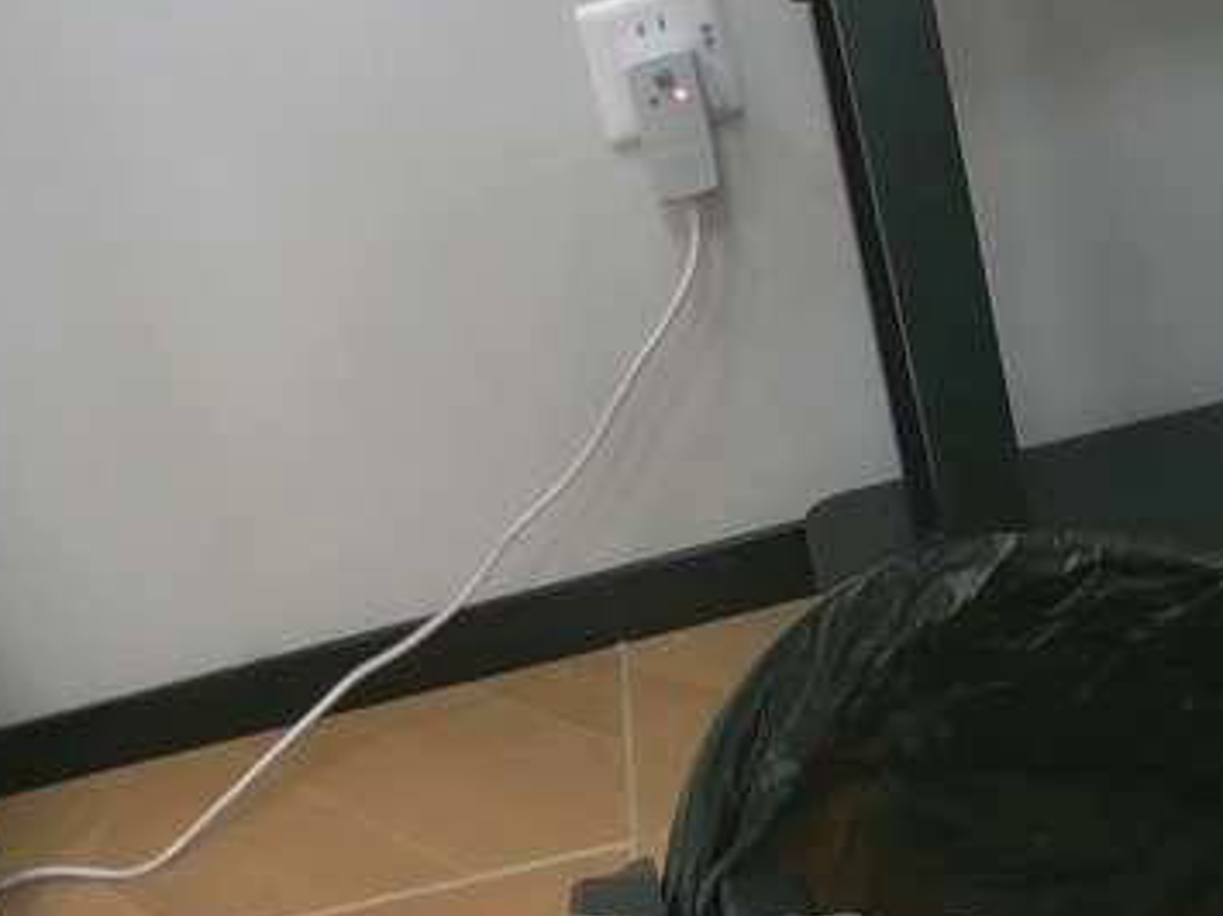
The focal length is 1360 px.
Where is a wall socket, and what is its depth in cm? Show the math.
Location: (649, 22)
Edges: (589, 75), (729, 40)
Span in the image = sqrt((729 - 589)^2 + (75 - 40)^2) = 144 px
Actual span ≈ 8.7 cm
Distance from the camera = focal length * actual span / span in the image = 1360 * 8.7 / 144 = 82.2 cm
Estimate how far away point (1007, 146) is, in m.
0.855
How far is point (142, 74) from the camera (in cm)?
82.4
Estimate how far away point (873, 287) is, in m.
0.781
